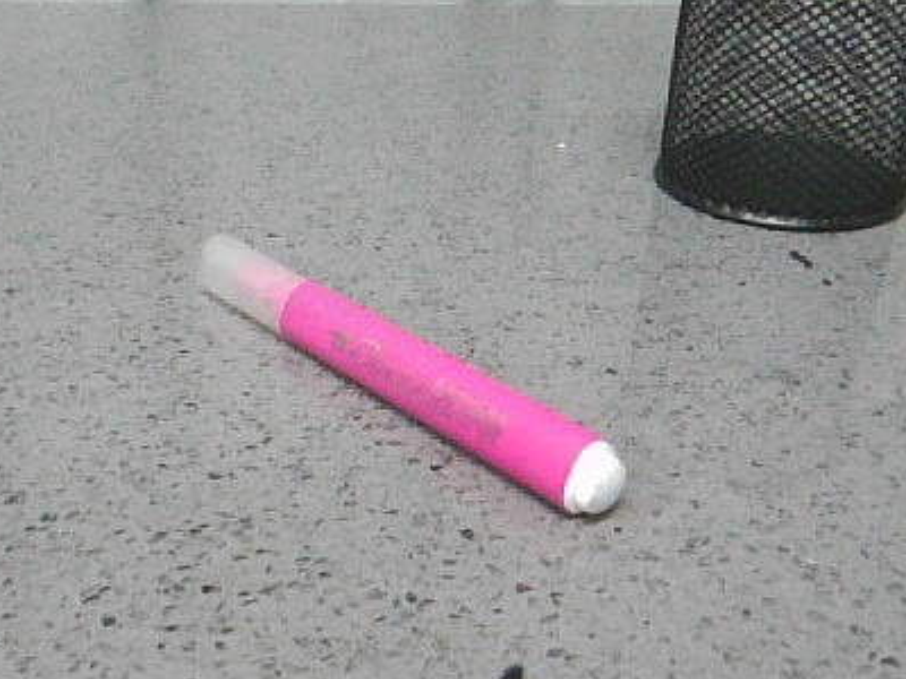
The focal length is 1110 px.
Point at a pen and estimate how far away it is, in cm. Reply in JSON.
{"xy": [556, 458], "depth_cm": 21.8}
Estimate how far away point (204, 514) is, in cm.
21.9
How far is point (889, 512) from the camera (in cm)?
22.7
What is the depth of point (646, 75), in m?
0.479
